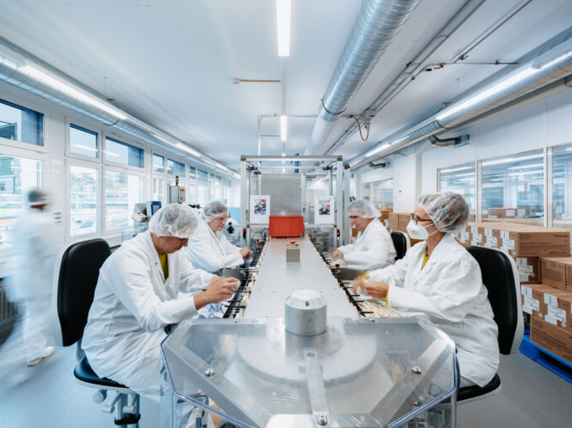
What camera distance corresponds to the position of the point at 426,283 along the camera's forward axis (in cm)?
138

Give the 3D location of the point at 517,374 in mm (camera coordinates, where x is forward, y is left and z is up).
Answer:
(2291, -1883, -1312)

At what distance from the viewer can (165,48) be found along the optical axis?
8.40 feet

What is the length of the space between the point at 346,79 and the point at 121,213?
4561mm

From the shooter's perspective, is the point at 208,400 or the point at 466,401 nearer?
the point at 208,400

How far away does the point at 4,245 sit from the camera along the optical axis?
2.84 meters

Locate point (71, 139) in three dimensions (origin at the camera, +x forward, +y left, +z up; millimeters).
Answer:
(3702, 2990, 1044)

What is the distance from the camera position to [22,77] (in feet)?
7.10

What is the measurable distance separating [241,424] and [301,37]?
109 inches

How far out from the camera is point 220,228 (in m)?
2.83

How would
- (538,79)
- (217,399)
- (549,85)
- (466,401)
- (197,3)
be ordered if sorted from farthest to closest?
(549,85), (538,79), (197,3), (466,401), (217,399)

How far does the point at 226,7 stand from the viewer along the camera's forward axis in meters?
2.05

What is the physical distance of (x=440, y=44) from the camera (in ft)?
8.19

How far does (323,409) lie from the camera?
515 mm

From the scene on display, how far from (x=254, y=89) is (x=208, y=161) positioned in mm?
3949

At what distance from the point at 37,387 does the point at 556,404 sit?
3755 millimetres

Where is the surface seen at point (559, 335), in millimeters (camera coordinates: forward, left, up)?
(2248, -2171, -968)

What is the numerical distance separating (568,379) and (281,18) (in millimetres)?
3365

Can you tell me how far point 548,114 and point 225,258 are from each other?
401cm

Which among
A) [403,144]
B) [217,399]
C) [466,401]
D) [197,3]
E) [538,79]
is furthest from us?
[403,144]

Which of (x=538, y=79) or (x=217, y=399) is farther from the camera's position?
(x=538, y=79)

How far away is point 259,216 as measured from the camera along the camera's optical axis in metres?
3.29

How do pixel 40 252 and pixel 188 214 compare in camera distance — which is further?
pixel 40 252
